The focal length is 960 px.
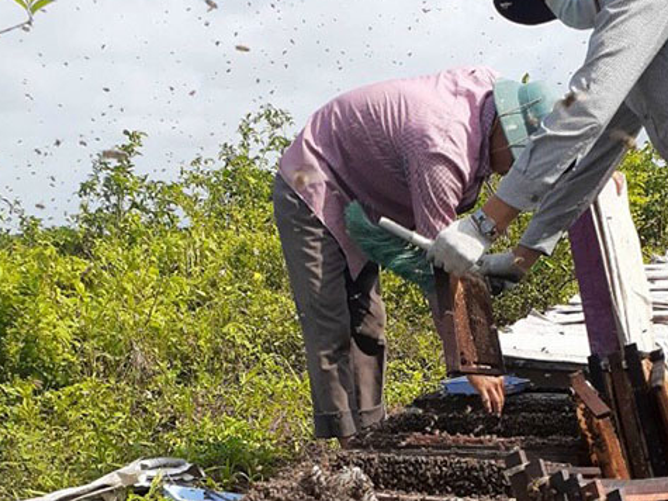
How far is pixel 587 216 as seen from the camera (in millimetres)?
3614

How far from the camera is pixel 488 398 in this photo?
3533 millimetres

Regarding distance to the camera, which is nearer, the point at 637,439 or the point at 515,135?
the point at 637,439

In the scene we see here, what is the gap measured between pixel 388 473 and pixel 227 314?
382cm

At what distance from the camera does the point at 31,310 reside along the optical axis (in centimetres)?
611

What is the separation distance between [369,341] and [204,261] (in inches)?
148

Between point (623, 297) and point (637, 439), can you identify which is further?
point (623, 297)

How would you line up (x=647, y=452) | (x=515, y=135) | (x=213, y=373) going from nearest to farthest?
(x=647, y=452) → (x=515, y=135) → (x=213, y=373)

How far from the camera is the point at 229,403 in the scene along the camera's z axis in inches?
208

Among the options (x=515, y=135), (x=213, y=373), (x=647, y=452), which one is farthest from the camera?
(x=213, y=373)

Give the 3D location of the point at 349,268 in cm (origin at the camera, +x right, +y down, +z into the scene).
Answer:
(7, 7, 400)

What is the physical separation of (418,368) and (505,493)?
11.8 ft

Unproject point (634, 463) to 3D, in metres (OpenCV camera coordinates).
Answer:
(0.93, 0.66, 2.89)

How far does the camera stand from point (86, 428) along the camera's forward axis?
493cm

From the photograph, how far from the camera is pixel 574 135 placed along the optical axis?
8.34 ft

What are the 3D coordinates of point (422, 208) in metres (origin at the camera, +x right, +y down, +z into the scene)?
(0.32, -0.15, 3.48)

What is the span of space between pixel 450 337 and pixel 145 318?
3.25m

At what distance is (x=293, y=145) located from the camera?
13.0 feet

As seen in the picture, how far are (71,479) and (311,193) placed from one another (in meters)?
1.79

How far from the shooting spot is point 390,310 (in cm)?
751

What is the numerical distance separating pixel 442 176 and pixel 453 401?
0.97 meters

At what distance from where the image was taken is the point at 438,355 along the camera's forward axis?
6.57m

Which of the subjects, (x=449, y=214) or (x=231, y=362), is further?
(x=231, y=362)
